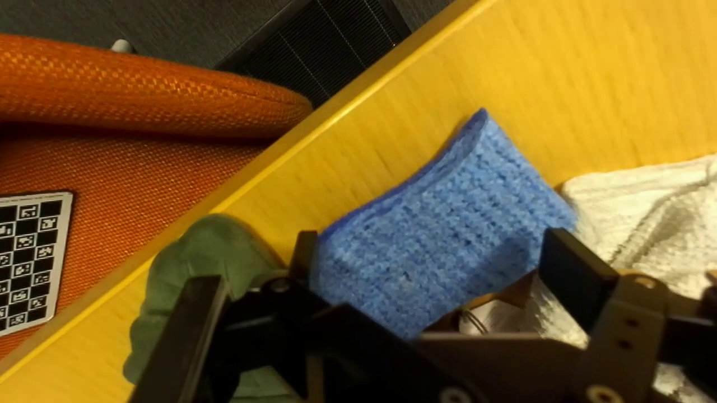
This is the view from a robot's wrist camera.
What's the range from the camera to point (494, 195) in centimeters? No need to be exact. -> About 16 centimetres.
What's the as-the-crow-flies distance from point (686, 180) to point (494, 195) in centimeters? No need to be exact. -> About 10 centimetres.
What's the z-distance of point (387, 122) from the camera in centimeters? No need to be exact. -> About 16 centimetres.
If I'm looking through this camera, how far away is point (499, 66) in centimeters? No need to be exact. -> About 16 centimetres.
What's the distance from my viewpoint to point (102, 144) in centimeters? No need to be exact. -> About 44 centimetres.
Work out whether point (645, 86) or point (240, 42) is the more distant one. -> Point (240, 42).
Estimate the distance from the camera to point (686, 180). (in centimeters) No need to be exact. -> About 18 centimetres.
